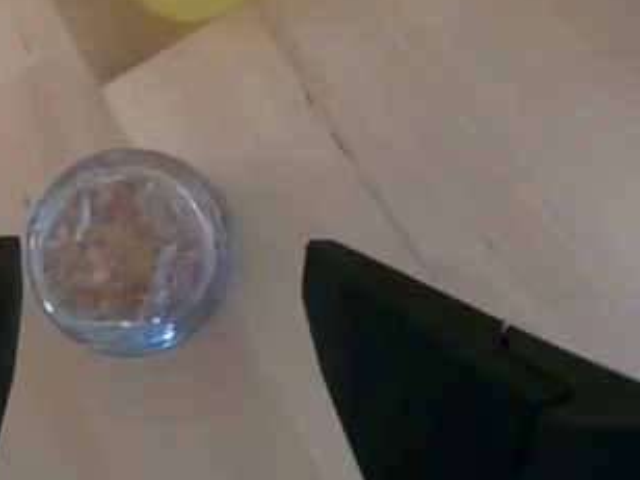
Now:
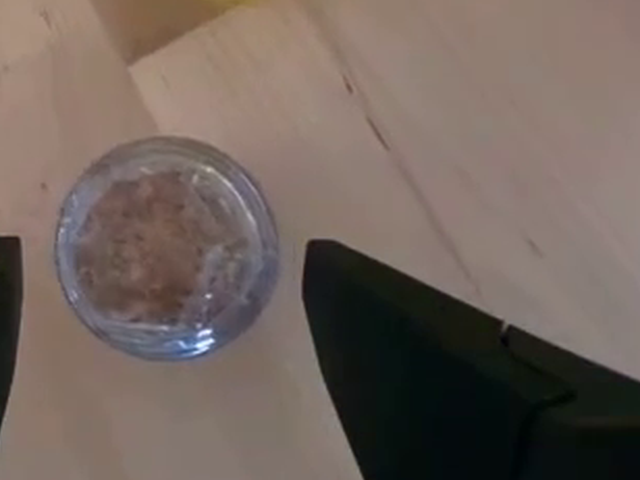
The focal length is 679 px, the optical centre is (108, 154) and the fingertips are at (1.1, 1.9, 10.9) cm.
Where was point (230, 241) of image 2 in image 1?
[182, 241]
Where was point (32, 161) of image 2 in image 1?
[14, 178]
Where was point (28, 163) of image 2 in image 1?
[10, 180]
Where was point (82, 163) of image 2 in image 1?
[53, 176]
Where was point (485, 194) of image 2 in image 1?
[442, 196]
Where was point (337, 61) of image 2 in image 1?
[298, 75]
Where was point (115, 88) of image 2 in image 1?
[90, 107]
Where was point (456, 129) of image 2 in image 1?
[412, 136]
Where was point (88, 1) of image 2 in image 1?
[64, 27]
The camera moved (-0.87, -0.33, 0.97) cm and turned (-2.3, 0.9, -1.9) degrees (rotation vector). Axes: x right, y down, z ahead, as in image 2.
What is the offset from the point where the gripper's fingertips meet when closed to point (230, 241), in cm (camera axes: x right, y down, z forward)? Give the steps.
In image 1: (182, 241)
Lens distortion: small
With the camera's turn undone = (182, 241) rotated by (2.3, -0.9, 1.9) degrees = (168, 216)
Disparity in x = 168 − 230 = -62 px
Pixels from centre = 168 − 108 = 60 px
Depth = (focal length × move right − pixels from centre × move ahead) ÷ disparity = (679 × (-0.87) − 60 × 0.97) ÷ (-62) = (-590.73 − 58.2) ÷ (-62) = -648.93 ÷ (-62) = 10.5 cm
Right of the camera = (x − centre x) × depth ÷ focal length = (230 − 108) × 10.5 ÷ 679 = 1.9 cm
Down from the camera = (y − centre y) × depth ÷ focal length = (241 − 154) × 10.5 ÷ 679 = 1.3 cm
Offset = (right, down, depth) − fingertips = (1.9, 1.3, 10.5) − (1.1, 1.9, 10.9) = (0.8, -0.6, -0.4) cm
If I closed now, would that point be between the fingertips? yes
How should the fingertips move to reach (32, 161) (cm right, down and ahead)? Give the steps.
In image 1: (14, 178)
Lens distortion: small
With the camera's turn undone = (14, 178) rotated by (2.3, -0.9, 1.9) degrees = (3, 147)
Disparity in x = 3 − 32 = -29 px
Pixels from centre = 3 − 108 = -105 px
Depth = (focal length × move right − pixels from centre × move ahead) ÷ disparity = (679 × (-0.87) − (-105) × 0.97) ÷ (-29) = (-590.73 − (-101.85)) ÷ (-29) = -488.88 ÷ (-29) = 16.9 cm
Right of the camera = (x − centre x) × depth ÷ focal length = (32 − 108) × 16.9 ÷ 679 = -1.9 cm
Down from the camera = (y − centre y) × depth ÷ focal length = (161 − 154) × 16.9 ÷ 679 = 0.2 cm
Offset = (right, down, depth) − fingertips = (-1.9, 0.2, 16.9) − (1.1, 1.9, 10.9) = (-3.0, -1.7, 6.0) cm
If I closed now, would that point be between the fingertips? no
